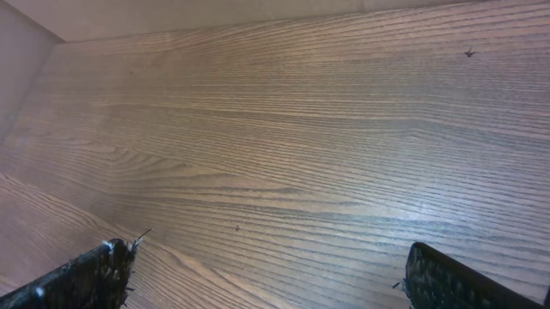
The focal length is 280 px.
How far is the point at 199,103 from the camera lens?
0.454 metres

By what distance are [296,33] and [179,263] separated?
1.204 ft

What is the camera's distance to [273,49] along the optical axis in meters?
0.425

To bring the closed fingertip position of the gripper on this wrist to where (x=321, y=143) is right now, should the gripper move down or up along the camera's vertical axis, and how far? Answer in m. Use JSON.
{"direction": "up", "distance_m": 0.046}

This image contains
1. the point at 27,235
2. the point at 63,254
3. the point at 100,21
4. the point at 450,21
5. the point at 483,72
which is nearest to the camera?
the point at 483,72

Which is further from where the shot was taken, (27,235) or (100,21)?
(100,21)

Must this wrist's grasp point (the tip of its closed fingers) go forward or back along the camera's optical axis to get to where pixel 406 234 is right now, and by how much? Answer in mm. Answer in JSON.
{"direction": "forward", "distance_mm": 174}

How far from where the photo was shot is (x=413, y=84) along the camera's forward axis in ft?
1.030

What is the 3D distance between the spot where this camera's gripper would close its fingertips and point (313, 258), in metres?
0.223

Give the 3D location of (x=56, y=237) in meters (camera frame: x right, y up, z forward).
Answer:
(-0.393, -0.153, 0.502)

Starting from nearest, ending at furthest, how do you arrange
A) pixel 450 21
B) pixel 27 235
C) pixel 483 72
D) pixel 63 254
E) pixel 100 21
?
pixel 483 72 < pixel 450 21 < pixel 63 254 < pixel 27 235 < pixel 100 21

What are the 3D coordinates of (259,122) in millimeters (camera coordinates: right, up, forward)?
(-18, 43, 389)

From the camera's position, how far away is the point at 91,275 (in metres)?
0.072

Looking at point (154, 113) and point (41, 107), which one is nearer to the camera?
point (154, 113)

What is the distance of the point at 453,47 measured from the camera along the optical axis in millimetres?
308

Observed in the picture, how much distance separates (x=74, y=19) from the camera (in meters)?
0.641

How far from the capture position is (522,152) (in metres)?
0.251

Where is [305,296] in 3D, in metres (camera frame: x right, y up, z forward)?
(0.034, -0.150, 0.290)

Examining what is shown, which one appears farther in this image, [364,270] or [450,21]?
[450,21]

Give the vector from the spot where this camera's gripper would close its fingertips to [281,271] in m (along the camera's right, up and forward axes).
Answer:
(0.010, -0.097, 0.214)

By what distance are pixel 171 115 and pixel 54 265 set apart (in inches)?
12.98

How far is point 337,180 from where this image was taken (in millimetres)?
316

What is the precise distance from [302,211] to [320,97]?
0.483 ft

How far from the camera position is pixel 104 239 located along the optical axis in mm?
446

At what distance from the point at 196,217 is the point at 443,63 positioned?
1.170 ft

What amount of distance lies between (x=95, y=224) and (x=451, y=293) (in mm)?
530

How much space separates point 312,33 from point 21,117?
800 mm
